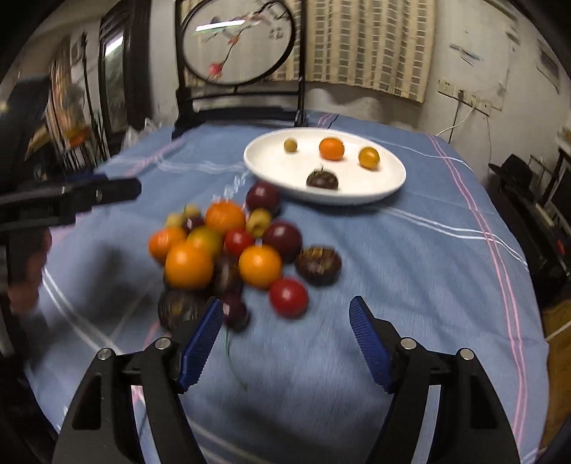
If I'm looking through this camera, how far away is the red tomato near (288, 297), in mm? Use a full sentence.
In this image, the depth of the red tomato near (288, 297) is roughly 156 mm.
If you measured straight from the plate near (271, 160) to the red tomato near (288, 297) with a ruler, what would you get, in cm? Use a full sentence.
The distance of the plate near (271, 160) from the red tomato near (288, 297) is about 26.4 cm.
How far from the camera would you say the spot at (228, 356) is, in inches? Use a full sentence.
The spot at (228, 356) lies at roughly 5.6 in from the camera.
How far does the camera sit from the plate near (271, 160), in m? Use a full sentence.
The plate near (271, 160) is at a depth of 0.351 m.
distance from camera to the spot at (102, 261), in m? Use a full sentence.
Looking through the camera, the spot at (102, 261) is about 0.198 m away.
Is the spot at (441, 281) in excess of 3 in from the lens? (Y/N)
Y
